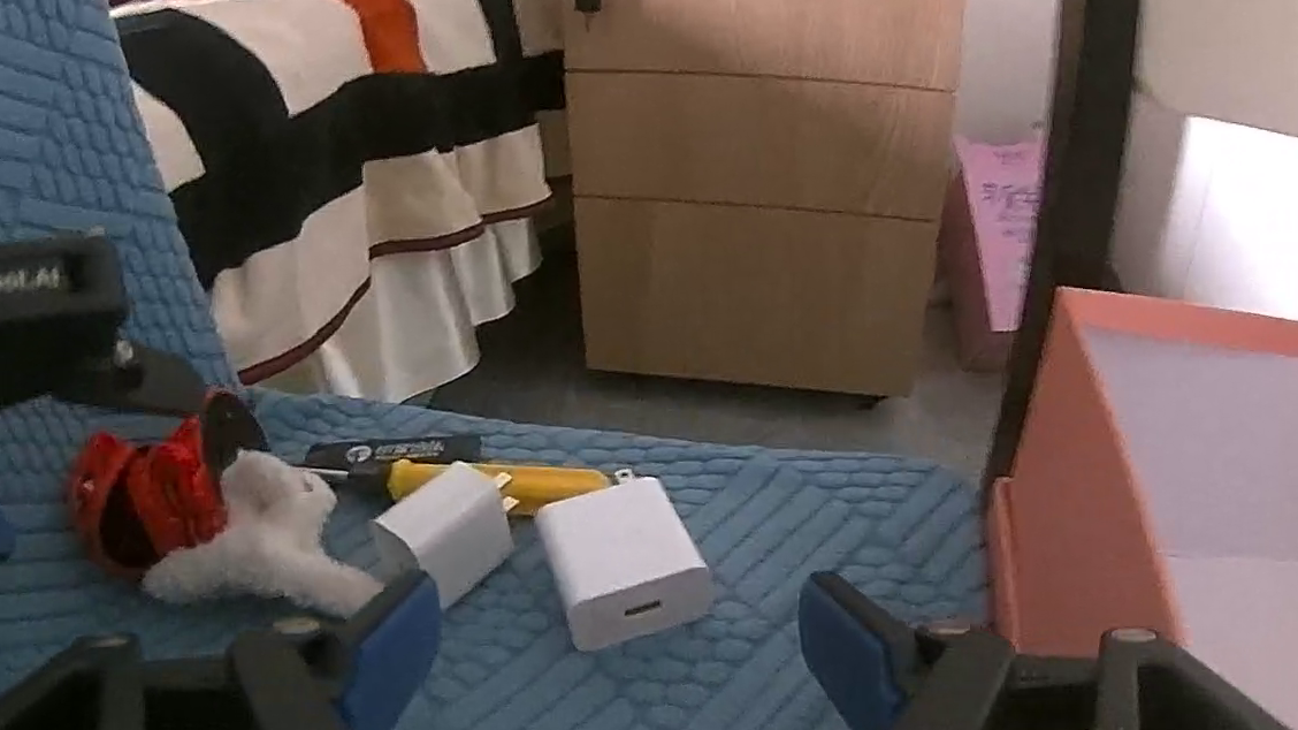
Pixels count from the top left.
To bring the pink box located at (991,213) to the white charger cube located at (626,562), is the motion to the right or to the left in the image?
left
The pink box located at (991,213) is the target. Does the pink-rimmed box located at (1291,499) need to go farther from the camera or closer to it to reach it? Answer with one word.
farther
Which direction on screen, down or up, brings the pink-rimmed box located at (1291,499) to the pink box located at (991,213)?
up
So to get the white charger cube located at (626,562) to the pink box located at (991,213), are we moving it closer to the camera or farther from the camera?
farther
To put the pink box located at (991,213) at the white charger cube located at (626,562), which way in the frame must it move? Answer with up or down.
down
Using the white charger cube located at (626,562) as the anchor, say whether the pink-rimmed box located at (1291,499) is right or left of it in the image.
right
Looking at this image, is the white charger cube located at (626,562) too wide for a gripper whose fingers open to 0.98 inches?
yep
